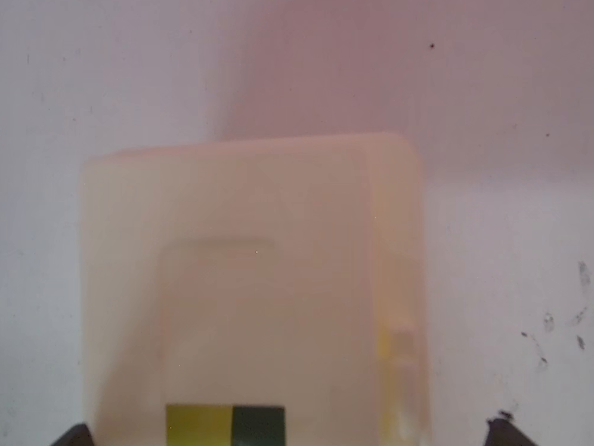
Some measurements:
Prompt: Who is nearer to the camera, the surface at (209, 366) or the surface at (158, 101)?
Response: Should be the surface at (209, 366).

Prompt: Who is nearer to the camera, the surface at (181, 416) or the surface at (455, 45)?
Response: Should be the surface at (181, 416).

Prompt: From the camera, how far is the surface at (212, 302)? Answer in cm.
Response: Somewhere near 9.7 cm.

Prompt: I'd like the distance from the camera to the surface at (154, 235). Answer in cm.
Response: About 10.0 cm from the camera.

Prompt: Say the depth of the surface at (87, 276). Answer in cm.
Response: Estimated at 10.1 cm.

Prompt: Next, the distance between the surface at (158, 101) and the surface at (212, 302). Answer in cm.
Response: Around 13.6 cm, point to point.

